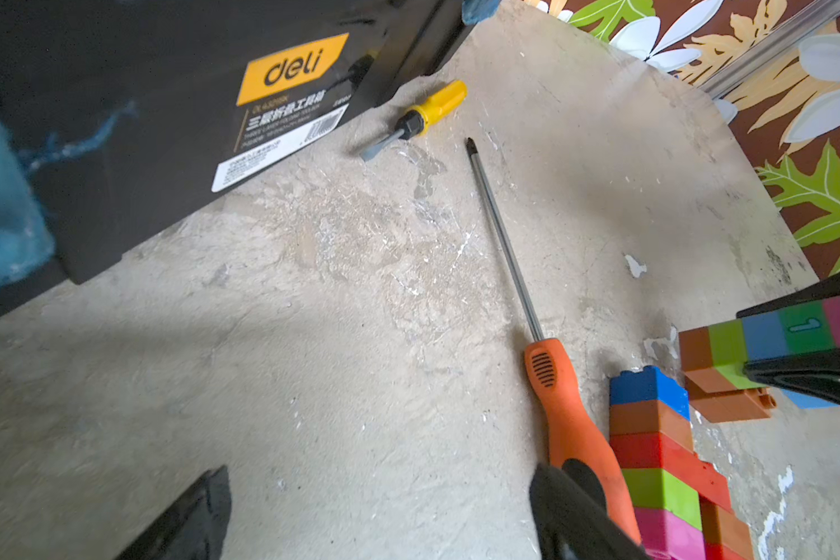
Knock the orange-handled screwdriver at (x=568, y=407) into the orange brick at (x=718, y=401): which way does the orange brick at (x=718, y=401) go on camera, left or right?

right

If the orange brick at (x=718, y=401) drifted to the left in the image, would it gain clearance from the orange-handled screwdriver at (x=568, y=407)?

no

